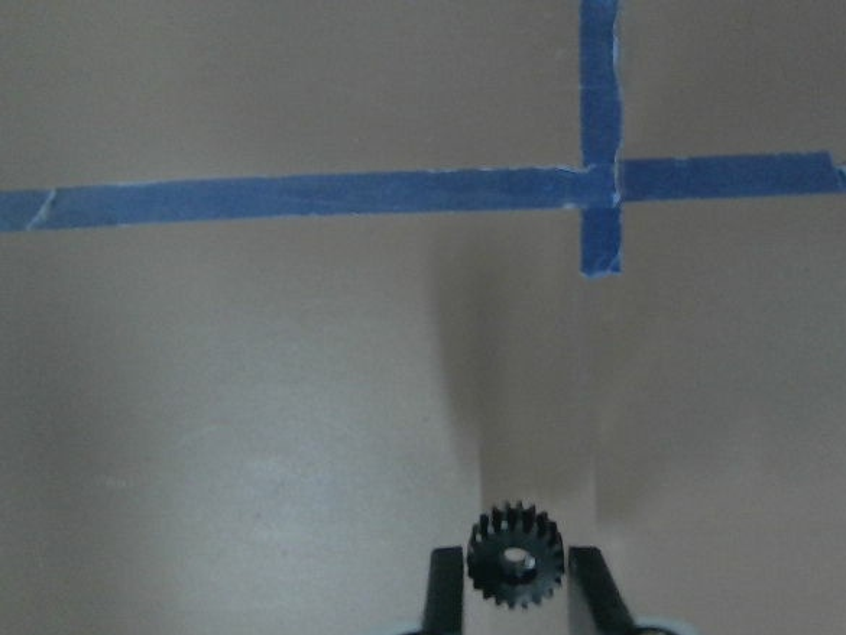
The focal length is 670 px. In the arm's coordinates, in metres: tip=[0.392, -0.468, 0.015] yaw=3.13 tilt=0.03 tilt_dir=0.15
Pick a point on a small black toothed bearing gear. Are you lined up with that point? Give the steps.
Small black toothed bearing gear: at (515, 557)
Where the gripper would land: (515, 589)
Error right in the image ≈ 0.001 m
Error up in the image ≈ 0.007 m
Image right, in the arm's axes = (cos(yaw), sin(yaw)) = (cos(3.13), sin(3.13)) = (-1.000, 0.012)
Image up, in the arm's axes = (-sin(yaw), cos(yaw)) = (-0.012, -1.000)
Move = error right × image right + error up × image up = 0.001 × (-1.000, 0.012) + 0.007 × (-0.012, -1.000) = (-0.001, -0.007) m
Goal = tip + move = (0.392, -0.468) + (-0.001, -0.007) = (0.391, -0.475) m
Length of the move = √((-0.001)² + (-0.007)²) = 0.007 m
Lined up (within 0.02 m)? 0.007 < 0.02, so yes
